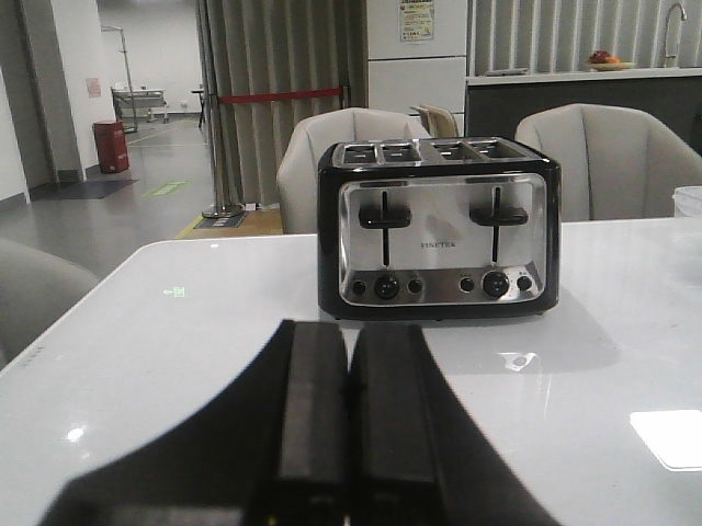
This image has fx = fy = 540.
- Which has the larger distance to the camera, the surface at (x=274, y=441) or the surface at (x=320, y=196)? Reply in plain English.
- the surface at (x=320, y=196)
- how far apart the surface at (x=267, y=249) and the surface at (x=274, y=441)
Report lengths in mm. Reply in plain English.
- It's about 808 millimetres.
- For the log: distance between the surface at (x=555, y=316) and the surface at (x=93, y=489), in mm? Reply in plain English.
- 601 millimetres
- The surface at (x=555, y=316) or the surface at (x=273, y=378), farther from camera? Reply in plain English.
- It's the surface at (x=555, y=316).
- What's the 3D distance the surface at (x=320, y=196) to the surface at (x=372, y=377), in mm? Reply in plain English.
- Just about 479 millimetres.
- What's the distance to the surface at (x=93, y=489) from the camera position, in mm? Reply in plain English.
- Estimated at 61 millimetres.
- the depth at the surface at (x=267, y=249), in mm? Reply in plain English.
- 874 millimetres or so.
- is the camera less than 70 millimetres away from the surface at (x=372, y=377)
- no
